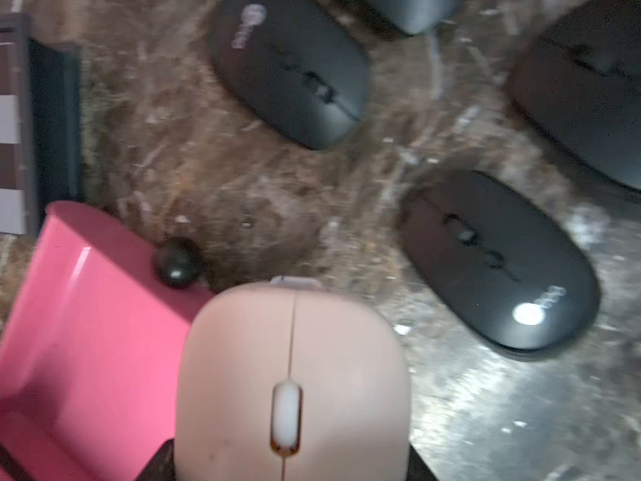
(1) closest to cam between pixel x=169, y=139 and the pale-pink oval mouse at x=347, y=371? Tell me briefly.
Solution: That's the pale-pink oval mouse at x=347, y=371.
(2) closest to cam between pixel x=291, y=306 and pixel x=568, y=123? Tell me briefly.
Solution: That's pixel x=291, y=306.
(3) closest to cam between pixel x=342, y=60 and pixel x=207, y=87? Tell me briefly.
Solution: That's pixel x=342, y=60.
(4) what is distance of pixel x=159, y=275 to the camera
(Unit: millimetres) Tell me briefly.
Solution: Somewhere near 182 mm.
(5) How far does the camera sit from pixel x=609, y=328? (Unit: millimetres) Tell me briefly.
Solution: 183 mm from the camera.
